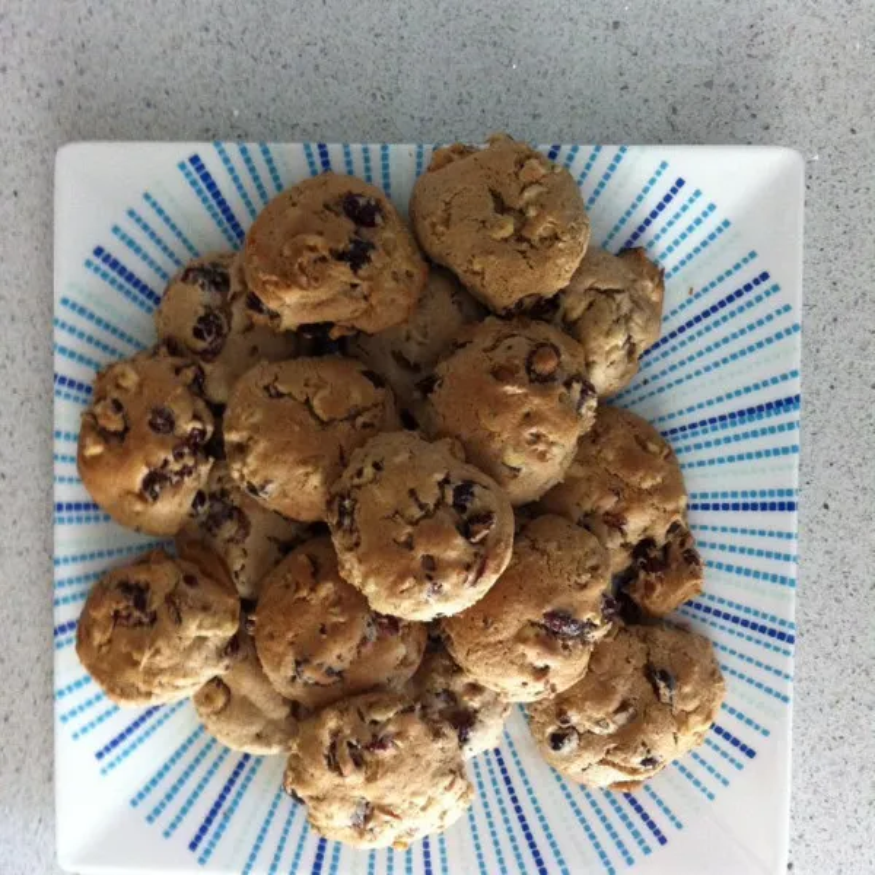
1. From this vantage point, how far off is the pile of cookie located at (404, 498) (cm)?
The pile of cookie located at (404, 498) sits about 41.3 centimeters away.
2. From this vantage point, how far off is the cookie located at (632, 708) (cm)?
The cookie located at (632, 708) sits about 46.1 centimeters away.
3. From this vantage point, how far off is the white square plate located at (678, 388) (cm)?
The white square plate located at (678, 388) sits about 47.8 centimeters away.
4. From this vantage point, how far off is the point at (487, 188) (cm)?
The point at (487, 188) sits about 43.3 centimeters away.
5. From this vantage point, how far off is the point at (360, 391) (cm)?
The point at (360, 391) sits about 43.7 centimeters away.
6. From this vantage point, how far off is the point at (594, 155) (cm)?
The point at (594, 155) sits about 46.7 centimeters away.
